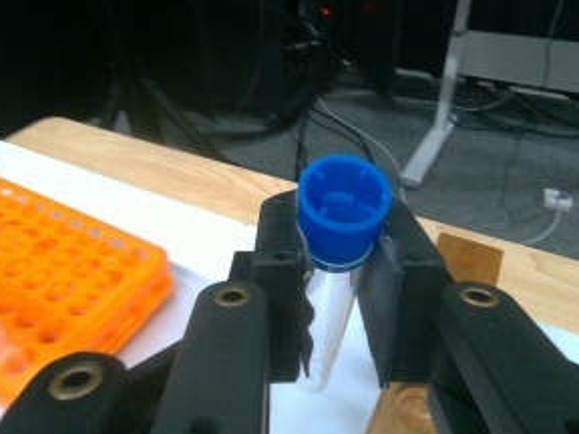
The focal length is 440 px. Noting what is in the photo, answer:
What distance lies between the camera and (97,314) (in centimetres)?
26.4

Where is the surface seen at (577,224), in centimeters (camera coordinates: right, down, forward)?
(85.1, 2.0, 128.7)

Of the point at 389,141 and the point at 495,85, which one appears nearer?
the point at 389,141

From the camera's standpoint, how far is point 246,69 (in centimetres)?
150.3

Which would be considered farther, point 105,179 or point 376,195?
point 105,179

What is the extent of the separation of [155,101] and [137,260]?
1.37 m

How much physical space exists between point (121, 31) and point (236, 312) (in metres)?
1.58

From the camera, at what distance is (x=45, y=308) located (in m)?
0.27

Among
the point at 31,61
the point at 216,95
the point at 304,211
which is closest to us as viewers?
the point at 304,211

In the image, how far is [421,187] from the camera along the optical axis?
1.45 metres

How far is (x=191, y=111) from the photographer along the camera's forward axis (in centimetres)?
163.5

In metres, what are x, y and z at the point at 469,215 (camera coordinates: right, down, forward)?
(0.549, -0.004, 1.336)

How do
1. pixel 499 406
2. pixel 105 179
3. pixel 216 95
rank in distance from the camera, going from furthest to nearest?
pixel 216 95, pixel 105 179, pixel 499 406

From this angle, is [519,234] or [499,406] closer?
[499,406]

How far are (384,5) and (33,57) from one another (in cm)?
115.1

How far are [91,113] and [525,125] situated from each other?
163.6 cm

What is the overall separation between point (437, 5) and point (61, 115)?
61.13 inches

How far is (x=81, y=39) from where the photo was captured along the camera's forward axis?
1.41 meters

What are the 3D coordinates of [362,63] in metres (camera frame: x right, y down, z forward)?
(0.313, -0.658, 1.851)

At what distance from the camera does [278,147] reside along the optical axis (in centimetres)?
170.2

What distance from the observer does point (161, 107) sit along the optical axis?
61.10 inches

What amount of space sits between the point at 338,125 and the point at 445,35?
26.01 inches

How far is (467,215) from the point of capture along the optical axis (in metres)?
1.34
